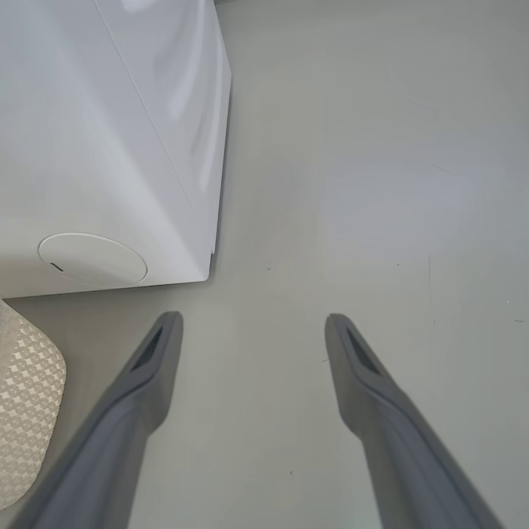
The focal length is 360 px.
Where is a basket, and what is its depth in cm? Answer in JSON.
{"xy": [21, 366], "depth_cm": 33.1}
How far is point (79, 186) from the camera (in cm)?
27.5
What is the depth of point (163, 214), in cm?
30.7
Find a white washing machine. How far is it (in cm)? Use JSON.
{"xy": [30, 147], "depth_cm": 24.2}
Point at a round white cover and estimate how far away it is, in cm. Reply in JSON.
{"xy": [91, 258], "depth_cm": 36.7}
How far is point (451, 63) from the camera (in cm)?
54.7
